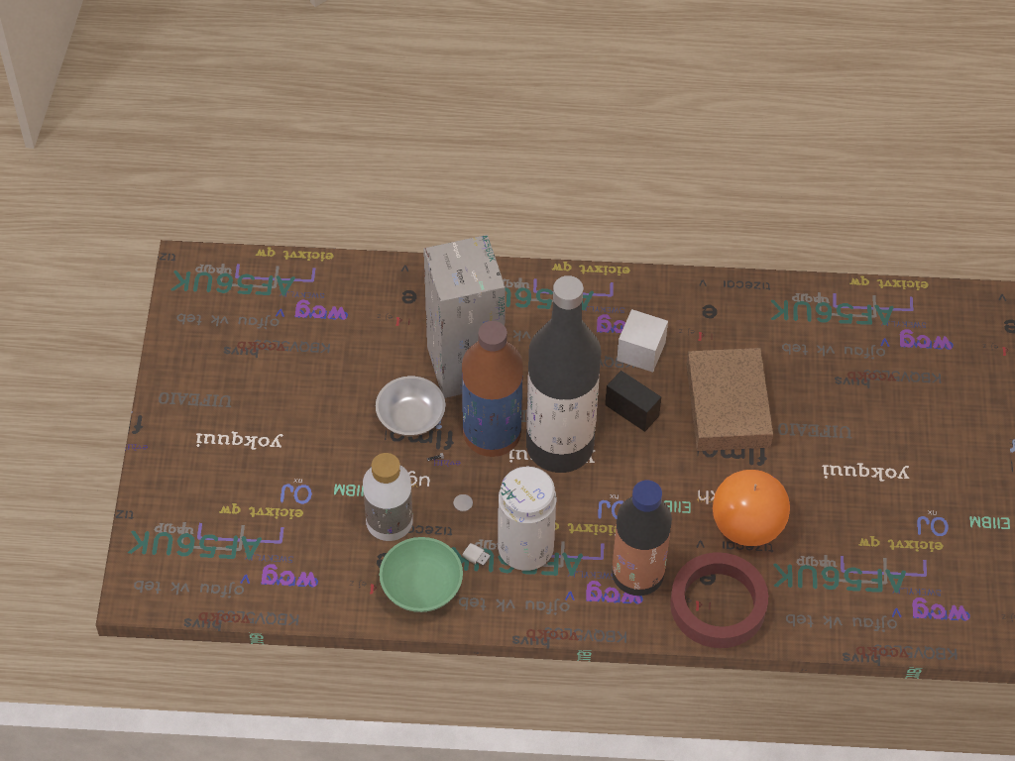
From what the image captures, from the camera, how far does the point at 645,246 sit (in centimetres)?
361.4

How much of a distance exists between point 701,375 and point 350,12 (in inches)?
58.78

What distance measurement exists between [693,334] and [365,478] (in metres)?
0.450

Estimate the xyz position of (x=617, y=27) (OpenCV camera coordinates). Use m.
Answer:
(0.183, -0.591, 3.862)

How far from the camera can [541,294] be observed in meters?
2.696

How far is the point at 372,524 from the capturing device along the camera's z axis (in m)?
2.498

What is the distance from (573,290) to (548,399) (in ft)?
0.528

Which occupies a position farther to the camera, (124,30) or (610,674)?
(124,30)

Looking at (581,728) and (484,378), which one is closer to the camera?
(484,378)

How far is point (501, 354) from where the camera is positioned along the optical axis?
2.441 meters

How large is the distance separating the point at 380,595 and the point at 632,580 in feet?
0.891

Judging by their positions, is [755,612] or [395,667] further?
[395,667]

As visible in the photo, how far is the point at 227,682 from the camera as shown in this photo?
3199 millimetres

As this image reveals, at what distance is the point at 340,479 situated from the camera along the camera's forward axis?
255.7 centimetres

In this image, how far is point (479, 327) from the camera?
251.6 centimetres

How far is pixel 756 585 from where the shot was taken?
246.2cm

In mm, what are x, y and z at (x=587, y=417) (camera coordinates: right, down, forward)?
(86, 40, 2487)

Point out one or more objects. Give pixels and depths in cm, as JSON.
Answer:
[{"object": "bowl", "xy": [420, 574], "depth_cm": 248.9}, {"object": "box", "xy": [729, 399], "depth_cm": 258.3}]
